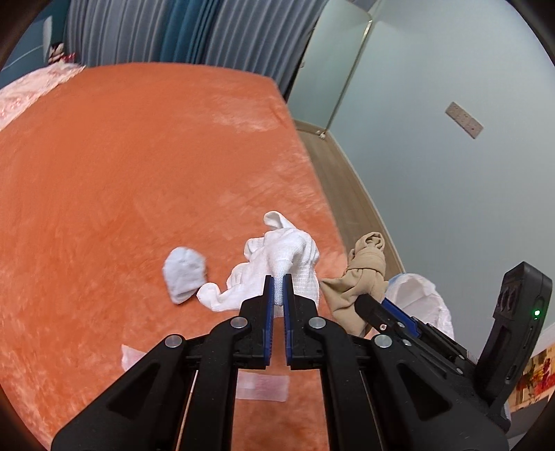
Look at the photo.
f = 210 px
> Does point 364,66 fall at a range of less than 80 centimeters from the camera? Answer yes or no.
No
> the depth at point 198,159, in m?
0.446 meters from the camera.
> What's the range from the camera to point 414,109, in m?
Roughly 1.008 meters from the viewpoint.
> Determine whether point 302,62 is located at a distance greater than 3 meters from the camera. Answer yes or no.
No
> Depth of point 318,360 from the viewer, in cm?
Looks like 6.6 centimeters.
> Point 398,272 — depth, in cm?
Roughly 111.4 centimeters.
